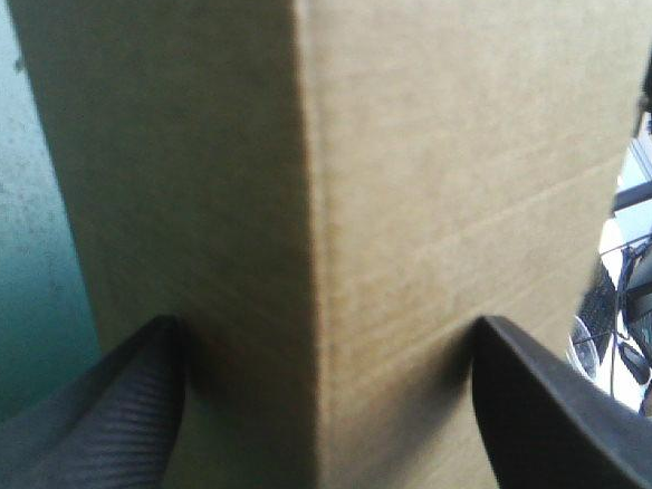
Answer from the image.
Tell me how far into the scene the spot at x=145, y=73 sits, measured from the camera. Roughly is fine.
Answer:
~0.09 meters
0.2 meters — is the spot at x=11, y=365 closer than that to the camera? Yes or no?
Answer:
no
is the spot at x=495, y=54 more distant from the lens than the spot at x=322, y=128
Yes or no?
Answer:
yes
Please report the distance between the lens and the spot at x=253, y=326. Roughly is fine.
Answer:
~0.10 meters
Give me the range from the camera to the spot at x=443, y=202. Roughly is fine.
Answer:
~0.10 meters
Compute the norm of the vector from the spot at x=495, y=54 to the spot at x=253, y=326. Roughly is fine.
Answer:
~0.06 meters
